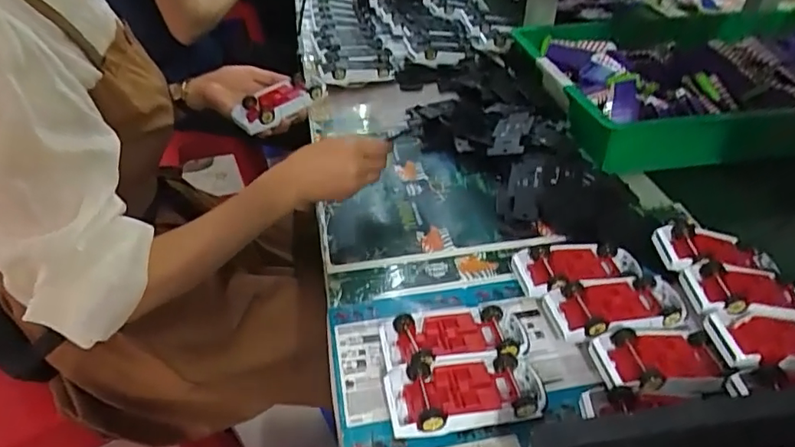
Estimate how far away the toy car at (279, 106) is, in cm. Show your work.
Endpoints: (235, 123), (309, 89)
Actual size ≈ 11.3 cm
Apparent size = √((309 - 235)² + (123 - 89)²) = 81 px
Focal length ≈ 530 px
Depth = focal length × actual size / apparent size = 530 × 11.3 / 81 = 73.9 cm
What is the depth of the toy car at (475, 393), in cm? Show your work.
Endpoints: (387, 405), (544, 387)
Actual size ≈ 13.2 cm
Apparent size = √((544 - 387)² + (405 - 387)²) = 158 px
Depth = focal length × actual size / apparent size = 530 × 13.2 / 158 = 44.3 cm
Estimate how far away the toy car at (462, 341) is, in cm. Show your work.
Endpoints: (381, 343), (524, 327)
Actual size ≈ 13.2 cm
Apparent size = √((524 - 381)² + (343 - 327)²) = 144 px
Depth = focal length × actual size / apparent size = 530 × 13.2 / 144 = 48.6 cm
